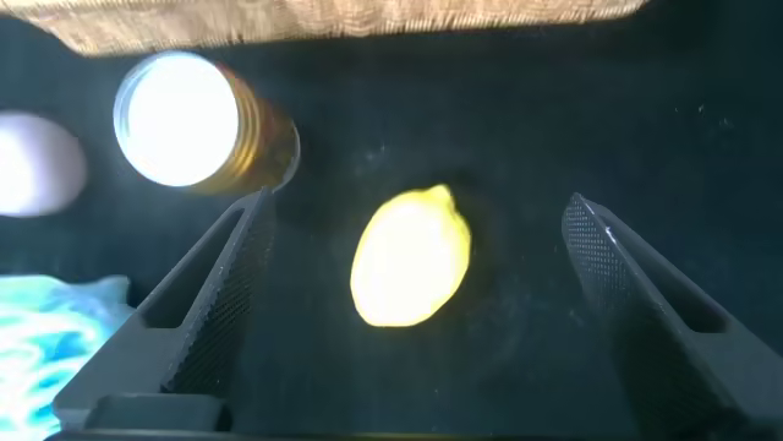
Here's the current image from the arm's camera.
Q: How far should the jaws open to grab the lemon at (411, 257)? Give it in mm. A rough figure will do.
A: 73
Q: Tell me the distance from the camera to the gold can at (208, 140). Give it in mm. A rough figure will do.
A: 183
